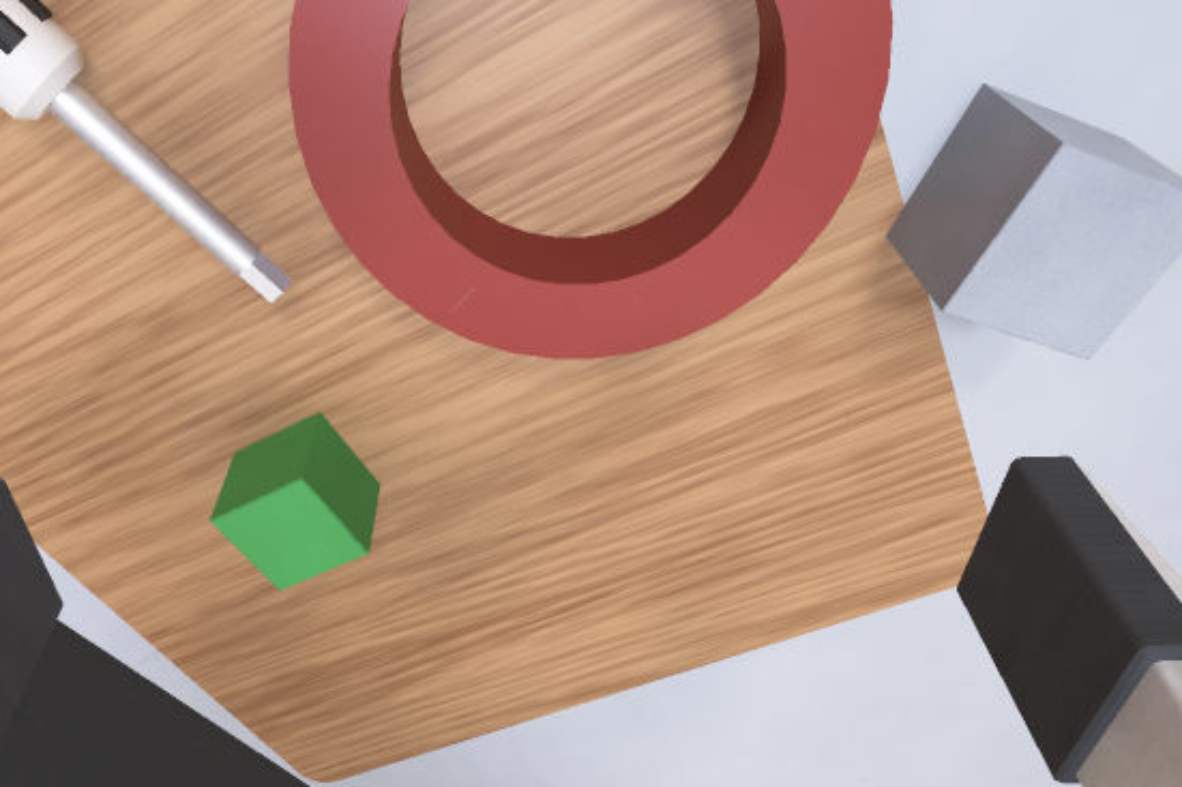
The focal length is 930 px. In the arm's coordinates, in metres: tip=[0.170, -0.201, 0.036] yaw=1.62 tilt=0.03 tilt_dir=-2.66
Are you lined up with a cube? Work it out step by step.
Cube: at (1039, 224)
Spot straight below the gripper: (505, 137)
Gap right in the picture ~ 0.104 m
Gap up in the picture ~ -0.005 m
Picture right, in the arm's axes = (cos(yaw), sin(yaw)) = (cos(1.62), sin(1.62)) = (-0.049, 0.999)
Picture up, in the arm's axes = (-sin(yaw), cos(yaw)) = (-0.999, -0.049)
Move = gap right * picture right + gap up * picture up = 0.104 * (-0.049, 0.999) + (-0.005) * (-0.999, -0.049) = (0.000, 0.104) m
Target = tip + move = (0.170, -0.201) + (0.000, 0.104) = (0.170, -0.097) m
Length of the move = sqrt(0.000**2 + 0.104**2) = 0.104 m
Lined up (within 0.02 m)? 0.104 >= 0.02, so no
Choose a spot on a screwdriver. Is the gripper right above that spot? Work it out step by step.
Screwdriver: at (33, 76)
Spot straight below the gripper: (505, 137)
Gap right in the picture ~ -0.091 m
Gap up in the picture ~ 0.021 m
Picture right, in the arm's axes = (cos(yaw), sin(yaw)) = (cos(1.62), sin(1.62)) = (-0.049, 0.999)
Picture up, in the arm's axes = (-sin(yaw), cos(yaw)) = (-0.999, -0.049)
Move = gap right * picture right + gap up * picture up = -0.091 * (-0.049, 0.999) + 0.021 * (-0.999, -0.049) = (-0.017, -0.092) m
Target = tip + move = (0.170, -0.201) + (-0.017, -0.092) = (0.153, -0.293) m
Length of the move = sqrt((-0.017)**2 + (-0.092)**2) = 0.094 m
Lined up (within 0.02 m)? 0.094 >= 0.02, so no
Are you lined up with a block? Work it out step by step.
Block: at (299, 502)
Spot straight below the gripper: (505, 137)
Gap right in the picture ~ -0.053 m
Gap up in the picture ~ -0.081 m
Picture right, in the arm's axes = (cos(yaw), sin(yaw)) = (cos(1.62), sin(1.62)) = (-0.049, 0.999)
Picture up, in the arm's axes = (-sin(yaw), cos(yaw)) = (-0.999, -0.049)
Move = gap right * picture right + gap up * picture up = -0.053 * (-0.049, 0.999) + (-0.081) * (-0.999, -0.049) = (0.084, -0.049) m
Target = tip + move = (0.170, -0.201) + (0.084, -0.049) = (0.254, -0.250) m
Length of the move = sqrt(0.084**2 + (-0.049)**2) = 0.097 m
Lined up (within 0.02 m)? 0.097 >= 0.02, so no
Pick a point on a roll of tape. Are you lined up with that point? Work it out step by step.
Roll of tape: at (625, 269)
Spot straight below the gripper: (505, 137)
Gap right in the picture ~ 0.027 m
Gap up in the picture ~ -0.022 m
Picture right, in the arm's axes = (cos(yaw), sin(yaw)) = (cos(1.62), sin(1.62)) = (-0.049, 0.999)
Picture up, in the arm's axes = (-sin(yaw), cos(yaw)) = (-0.999, -0.049)
Move = gap right * picture right + gap up * picture up = 0.027 * (-0.049, 0.999) + (-0.022) * (-0.999, -0.049) = (0.021, 0.028) m
Target = tip + move = (0.170, -0.201) + (0.021, 0.028) = (0.191, -0.173) m
Length of the move = sqrt(0.021**2 + 0.028**2) = 0.035 m
Lined up (within 0.02 m)? 0.035 >= 0.02, so no
